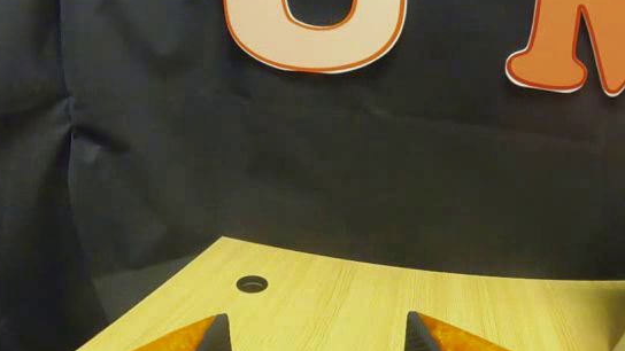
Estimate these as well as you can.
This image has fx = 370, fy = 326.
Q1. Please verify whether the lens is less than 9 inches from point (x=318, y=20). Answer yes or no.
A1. no

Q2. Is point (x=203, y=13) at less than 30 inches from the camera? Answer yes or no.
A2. yes

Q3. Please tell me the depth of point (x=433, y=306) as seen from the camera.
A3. 19.6 inches

